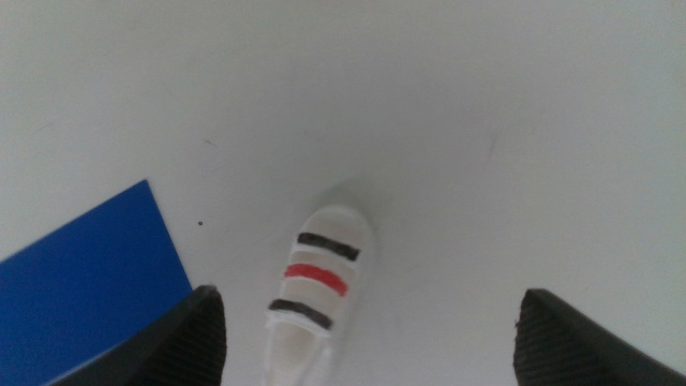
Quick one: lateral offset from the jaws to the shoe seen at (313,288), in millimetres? 24 millimetres to the left
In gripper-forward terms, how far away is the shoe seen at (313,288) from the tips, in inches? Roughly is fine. 6 inches
